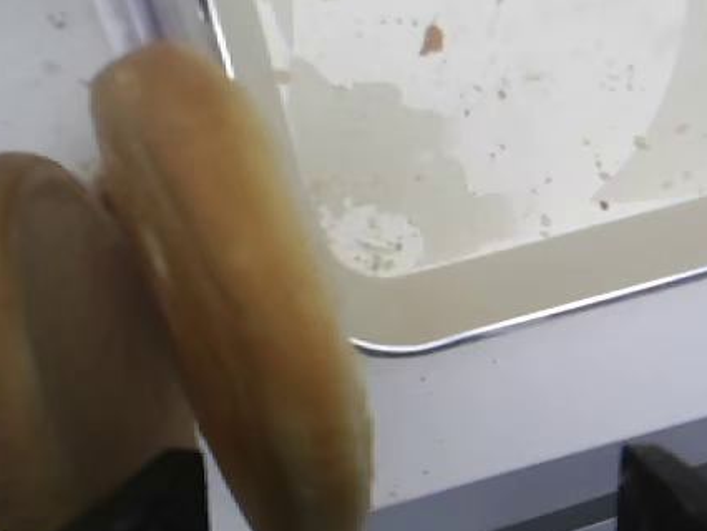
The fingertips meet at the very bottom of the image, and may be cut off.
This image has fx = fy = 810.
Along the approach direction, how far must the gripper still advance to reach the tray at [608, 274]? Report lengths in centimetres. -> 8.5
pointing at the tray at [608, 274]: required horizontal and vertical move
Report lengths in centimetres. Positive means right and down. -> (4.9, -0.8)
